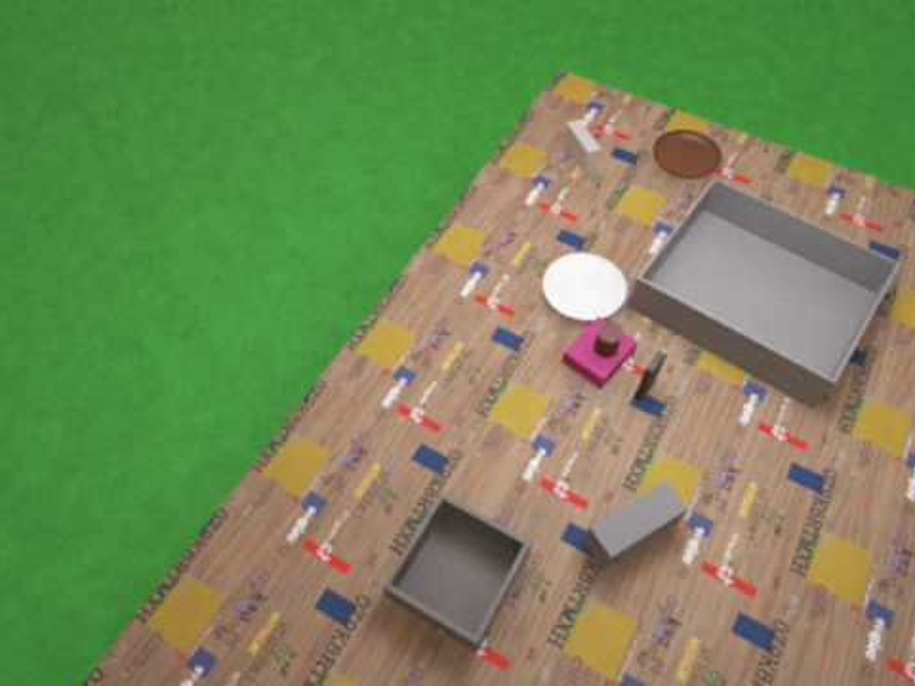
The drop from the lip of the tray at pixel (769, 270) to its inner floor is 7.7 centimetres.
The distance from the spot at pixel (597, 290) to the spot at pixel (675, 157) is 36.8 centimetres.
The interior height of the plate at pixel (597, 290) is 1.1 centimetres.
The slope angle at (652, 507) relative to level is 0°.
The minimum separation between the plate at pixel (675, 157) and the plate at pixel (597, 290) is 25.2 centimetres.
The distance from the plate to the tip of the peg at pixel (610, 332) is 4.4 centimetres.
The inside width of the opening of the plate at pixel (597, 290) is 13.6 centimetres.
